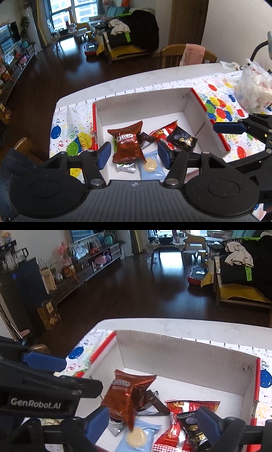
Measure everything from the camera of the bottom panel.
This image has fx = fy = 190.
the depth at the pale blue packet near (136, 442)? In m, please. Tell me briefly.
0.3 meters.

Compare point (145, 239) with the red packet near (178, 425): which one is closer to the camera? Tell me briefly.
It looks like the red packet near (178, 425) is nearer.

The red packet near (178, 425) is how far from point (71, 244)? In m, please. Tell me briefly.
About 3.5 meters.

Tell me how far into the scene point (4, 327) sits, measured from the camera. In m, please. Tell me briefly.
Roughly 1.6 meters.

Measure how far the pale blue packet near (136, 442) and point (93, 231) are from each other. In m, please. Tell me briefly.
Close to 4.1 meters.

Is the gap between the camera and point (126, 259) smaller than 7 meters?
Yes.

